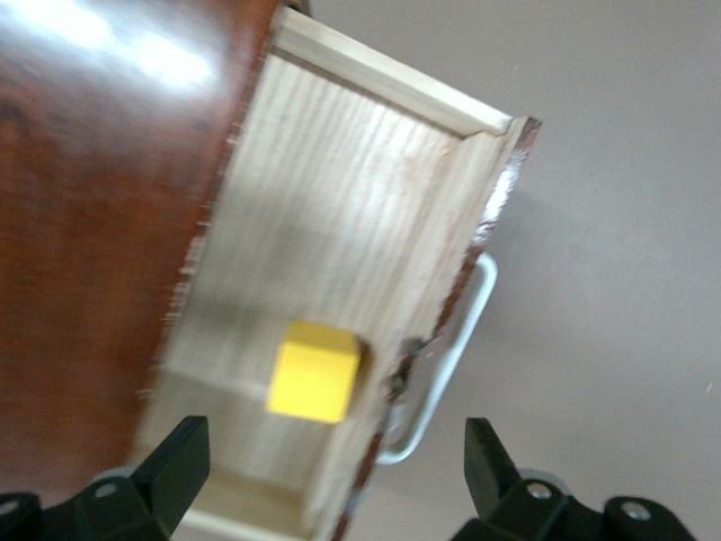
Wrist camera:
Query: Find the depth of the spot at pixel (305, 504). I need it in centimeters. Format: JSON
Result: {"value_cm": 34.1}
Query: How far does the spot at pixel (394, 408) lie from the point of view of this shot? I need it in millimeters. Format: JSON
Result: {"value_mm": 246}
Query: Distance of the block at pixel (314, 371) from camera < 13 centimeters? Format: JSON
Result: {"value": false}
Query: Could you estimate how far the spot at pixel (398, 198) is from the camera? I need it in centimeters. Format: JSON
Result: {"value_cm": 30.4}
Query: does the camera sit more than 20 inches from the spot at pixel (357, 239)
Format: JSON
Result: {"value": false}
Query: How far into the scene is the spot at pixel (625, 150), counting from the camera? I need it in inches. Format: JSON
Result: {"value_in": 16.7}
